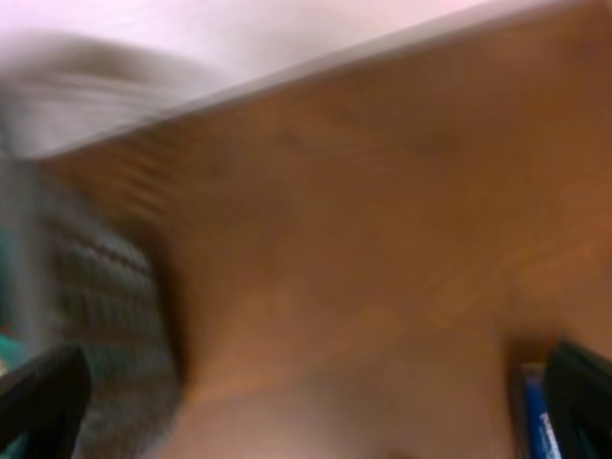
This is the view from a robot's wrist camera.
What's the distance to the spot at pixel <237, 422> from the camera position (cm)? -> 44 centimetres
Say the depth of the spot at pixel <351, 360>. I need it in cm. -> 45 centimetres
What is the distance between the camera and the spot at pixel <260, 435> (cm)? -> 43 centimetres
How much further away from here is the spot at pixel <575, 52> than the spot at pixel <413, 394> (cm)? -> 10 centimetres
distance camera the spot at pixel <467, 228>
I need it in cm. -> 48 centimetres
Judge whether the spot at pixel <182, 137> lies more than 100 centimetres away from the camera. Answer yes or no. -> No
